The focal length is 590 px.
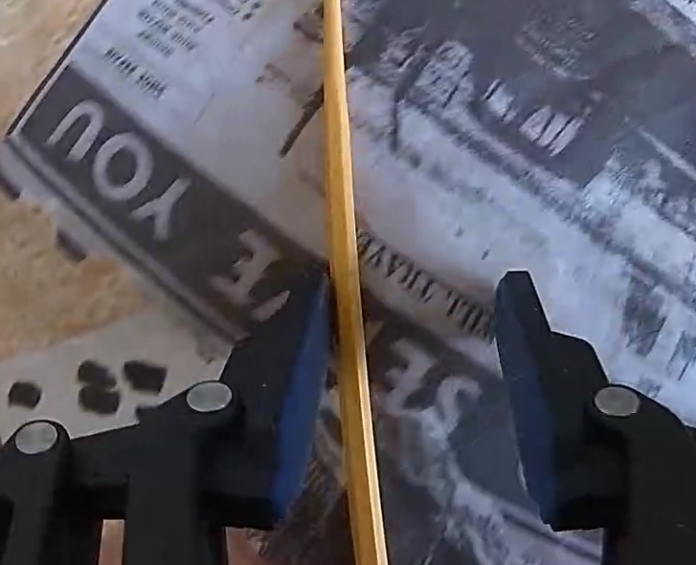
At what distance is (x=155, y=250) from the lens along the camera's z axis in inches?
5.35

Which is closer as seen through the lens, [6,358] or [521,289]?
[521,289]

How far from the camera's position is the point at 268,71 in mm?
137

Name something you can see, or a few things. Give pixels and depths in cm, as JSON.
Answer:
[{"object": "worktop", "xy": [608, 100], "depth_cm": 13.4}, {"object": "yellow stick", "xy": [342, 196], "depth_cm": 13.0}]

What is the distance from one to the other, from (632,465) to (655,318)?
75 mm

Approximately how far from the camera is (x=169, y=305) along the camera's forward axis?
135mm

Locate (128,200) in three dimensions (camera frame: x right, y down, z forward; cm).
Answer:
(-5.4, -1.8, 13.7)

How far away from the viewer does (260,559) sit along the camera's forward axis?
130 millimetres

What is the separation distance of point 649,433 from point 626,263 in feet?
0.230

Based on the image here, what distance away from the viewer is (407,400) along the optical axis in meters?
0.131

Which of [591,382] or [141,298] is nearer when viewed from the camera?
[591,382]

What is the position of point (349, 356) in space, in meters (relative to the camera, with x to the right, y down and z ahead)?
(0.000, 0.016, 0.126)

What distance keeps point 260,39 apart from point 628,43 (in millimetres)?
98

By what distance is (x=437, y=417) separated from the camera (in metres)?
0.130

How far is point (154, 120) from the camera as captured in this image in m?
0.138

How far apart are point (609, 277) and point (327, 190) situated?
0.070m

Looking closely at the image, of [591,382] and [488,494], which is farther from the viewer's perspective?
[488,494]

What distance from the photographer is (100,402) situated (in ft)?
0.439
